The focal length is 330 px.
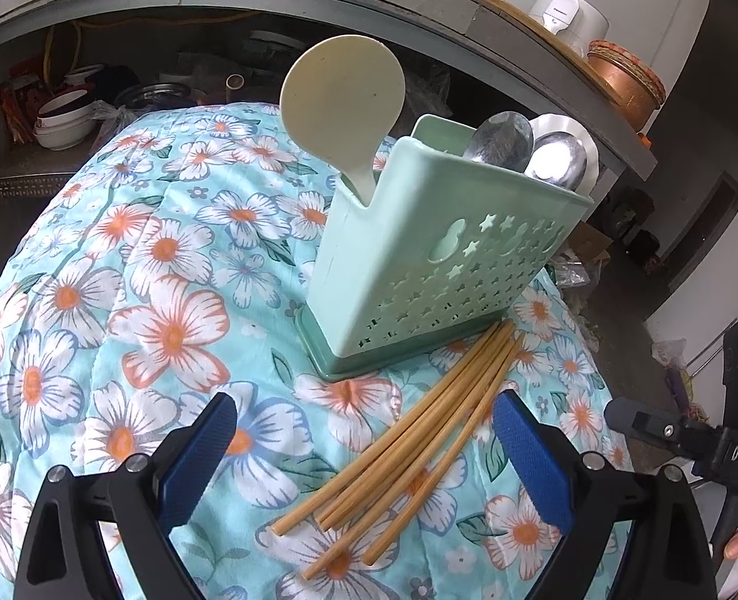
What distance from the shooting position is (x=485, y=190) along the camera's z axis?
12.0 cm

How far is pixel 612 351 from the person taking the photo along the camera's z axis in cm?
141.3

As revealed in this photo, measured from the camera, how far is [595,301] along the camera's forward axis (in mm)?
1725

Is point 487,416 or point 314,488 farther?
point 487,416

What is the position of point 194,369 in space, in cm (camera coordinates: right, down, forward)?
(-9.1, 3.6, 15.0)

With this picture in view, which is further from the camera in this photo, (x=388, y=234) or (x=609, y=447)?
(x=609, y=447)

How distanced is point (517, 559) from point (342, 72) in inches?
10.62

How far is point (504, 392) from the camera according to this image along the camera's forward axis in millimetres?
105

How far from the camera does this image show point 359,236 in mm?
137

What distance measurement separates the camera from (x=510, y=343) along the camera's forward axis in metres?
0.258

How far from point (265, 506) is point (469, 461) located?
0.123 metres

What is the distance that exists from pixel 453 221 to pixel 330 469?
0.427ft

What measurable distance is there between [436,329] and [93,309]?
0.215 metres

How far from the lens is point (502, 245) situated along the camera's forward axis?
0.549ft

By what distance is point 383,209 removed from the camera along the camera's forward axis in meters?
0.119

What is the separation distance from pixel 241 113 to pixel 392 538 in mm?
436

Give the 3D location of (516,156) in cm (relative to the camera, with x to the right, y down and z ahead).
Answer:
(6.6, -6.5, 12.6)

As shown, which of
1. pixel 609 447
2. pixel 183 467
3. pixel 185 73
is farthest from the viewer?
pixel 185 73

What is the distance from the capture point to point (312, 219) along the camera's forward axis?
26.6 centimetres

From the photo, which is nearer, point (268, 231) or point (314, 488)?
point (314, 488)

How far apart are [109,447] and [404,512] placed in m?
0.150

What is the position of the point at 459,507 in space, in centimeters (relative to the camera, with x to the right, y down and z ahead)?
(5.2, 11.8, 15.5)

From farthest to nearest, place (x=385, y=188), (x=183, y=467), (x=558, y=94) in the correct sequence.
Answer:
(x=558, y=94) → (x=385, y=188) → (x=183, y=467)
